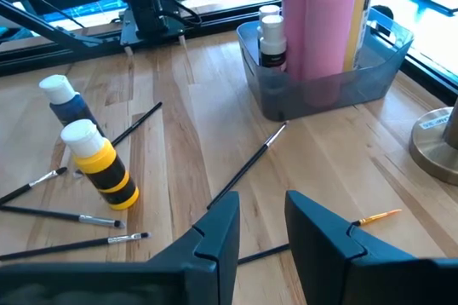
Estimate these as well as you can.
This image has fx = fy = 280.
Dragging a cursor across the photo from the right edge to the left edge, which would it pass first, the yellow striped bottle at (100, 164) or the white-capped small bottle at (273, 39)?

the white-capped small bottle

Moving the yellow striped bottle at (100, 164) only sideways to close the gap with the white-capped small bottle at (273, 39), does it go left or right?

right

